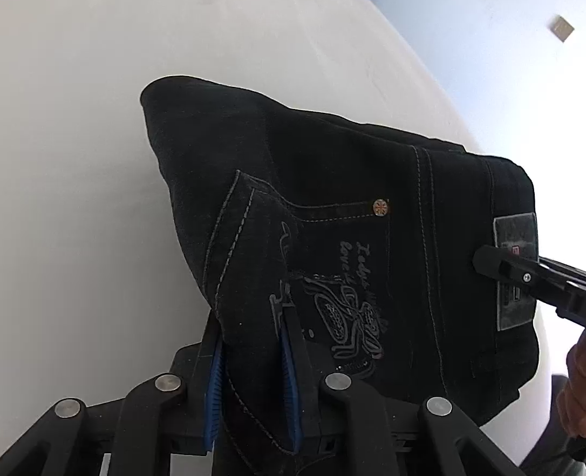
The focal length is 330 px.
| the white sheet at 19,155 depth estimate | 7 inches |
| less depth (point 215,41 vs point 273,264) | point 273,264 |
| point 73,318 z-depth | 6 inches |
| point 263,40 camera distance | 15 inches |
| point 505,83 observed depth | 43 inches |
